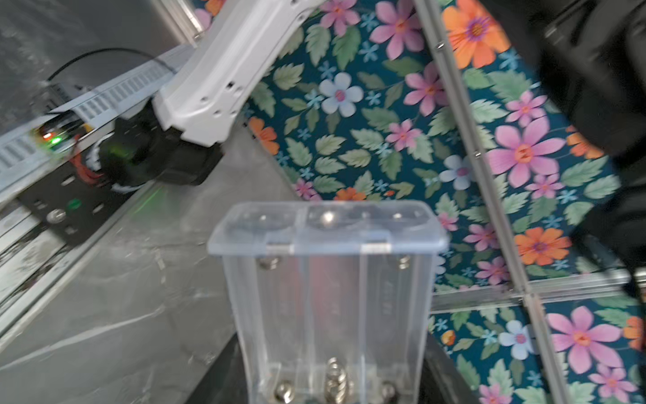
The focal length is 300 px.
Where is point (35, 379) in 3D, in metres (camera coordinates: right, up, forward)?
(-0.266, -0.152, 0.295)

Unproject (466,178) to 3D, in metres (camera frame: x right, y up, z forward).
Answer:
(0.303, 0.049, 0.637)

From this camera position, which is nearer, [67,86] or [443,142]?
[67,86]

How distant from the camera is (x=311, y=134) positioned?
66.0 centimetres

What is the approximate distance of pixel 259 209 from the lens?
8.0 centimetres

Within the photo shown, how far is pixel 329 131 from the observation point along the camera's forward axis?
646 millimetres

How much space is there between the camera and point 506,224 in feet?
2.13

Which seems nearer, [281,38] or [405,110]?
[281,38]

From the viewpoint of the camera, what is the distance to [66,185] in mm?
328

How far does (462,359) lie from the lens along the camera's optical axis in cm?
79.8

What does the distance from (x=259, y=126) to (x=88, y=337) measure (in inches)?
18.34

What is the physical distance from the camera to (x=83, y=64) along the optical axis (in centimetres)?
36.6

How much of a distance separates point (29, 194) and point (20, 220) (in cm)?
2.4

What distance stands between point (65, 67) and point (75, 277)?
0.753ft

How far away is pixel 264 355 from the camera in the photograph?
8.4 cm

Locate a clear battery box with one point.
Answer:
[326, 286]

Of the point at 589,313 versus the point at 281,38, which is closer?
the point at 281,38

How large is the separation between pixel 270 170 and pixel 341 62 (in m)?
0.25
